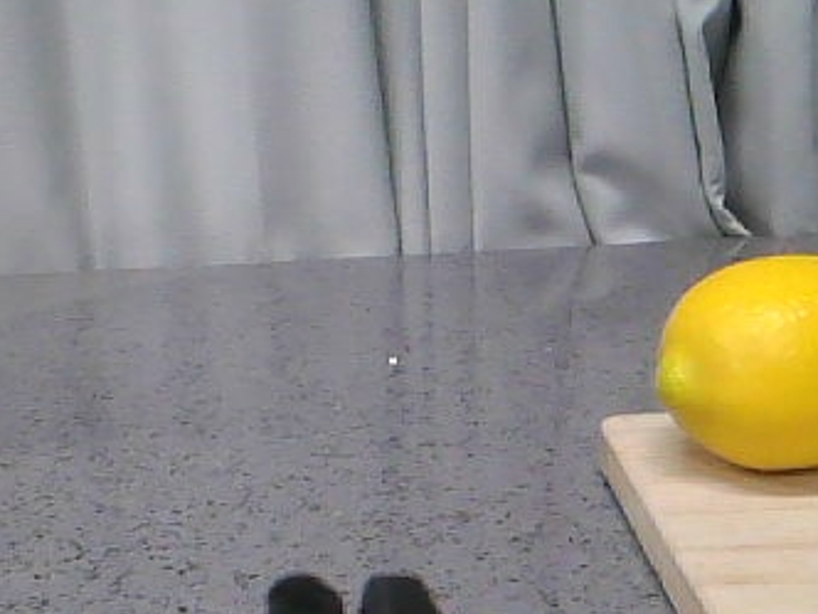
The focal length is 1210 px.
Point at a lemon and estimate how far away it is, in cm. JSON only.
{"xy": [797, 356], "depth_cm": 34.3}
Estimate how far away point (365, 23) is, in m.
0.714
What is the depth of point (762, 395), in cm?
34.5
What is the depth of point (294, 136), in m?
0.725
